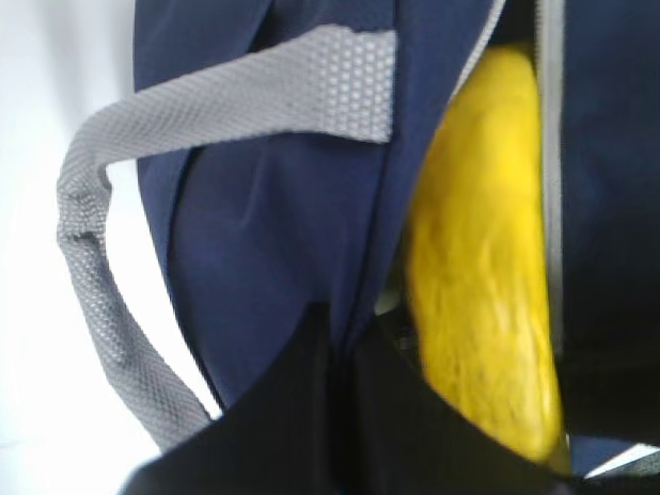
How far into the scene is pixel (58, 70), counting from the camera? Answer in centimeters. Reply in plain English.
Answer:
Roughly 29.6cm from the viewpoint.
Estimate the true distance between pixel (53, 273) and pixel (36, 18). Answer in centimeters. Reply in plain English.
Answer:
approx 14.4cm
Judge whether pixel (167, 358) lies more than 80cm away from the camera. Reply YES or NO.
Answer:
NO.
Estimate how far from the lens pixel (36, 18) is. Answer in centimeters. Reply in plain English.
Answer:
Approximately 28.9cm.
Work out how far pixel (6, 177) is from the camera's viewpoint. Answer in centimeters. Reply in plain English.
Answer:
Depth: 30.1cm.
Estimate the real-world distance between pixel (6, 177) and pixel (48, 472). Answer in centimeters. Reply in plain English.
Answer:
~18.2cm
